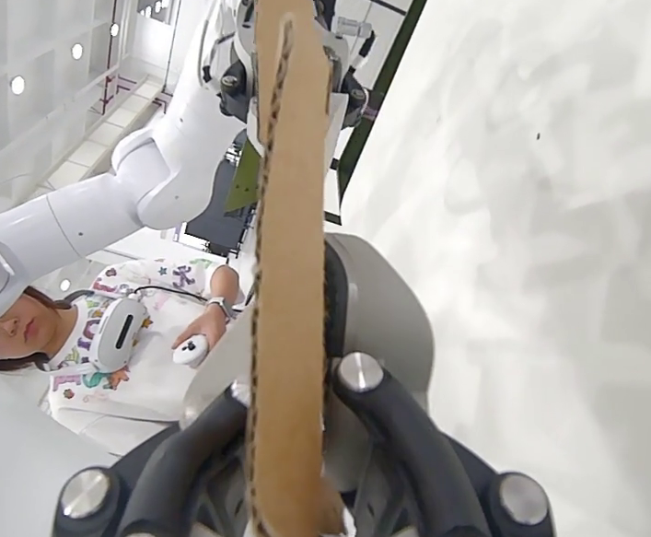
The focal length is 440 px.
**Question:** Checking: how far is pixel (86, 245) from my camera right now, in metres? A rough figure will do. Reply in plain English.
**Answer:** From the viewpoint of this photo, pixel (86, 245) is 0.55 m away.

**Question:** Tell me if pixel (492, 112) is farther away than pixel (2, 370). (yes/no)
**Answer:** No.

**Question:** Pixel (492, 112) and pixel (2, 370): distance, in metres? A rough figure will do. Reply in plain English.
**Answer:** Pixel (2, 370) lies at a distance from pixel (492, 112) of about 0.94 m.

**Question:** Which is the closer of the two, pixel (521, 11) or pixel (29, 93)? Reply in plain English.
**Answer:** Between pixel (29, 93) and pixel (521, 11), the nearer to the camera turns out to be pixel (521, 11).

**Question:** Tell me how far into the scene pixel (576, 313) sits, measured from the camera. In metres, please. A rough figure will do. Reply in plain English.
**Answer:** Pixel (576, 313) has a depth from the camera of 0.23 m.

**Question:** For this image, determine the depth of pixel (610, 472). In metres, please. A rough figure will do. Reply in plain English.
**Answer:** Measured from the camera, pixel (610, 472) is 0.19 m away.

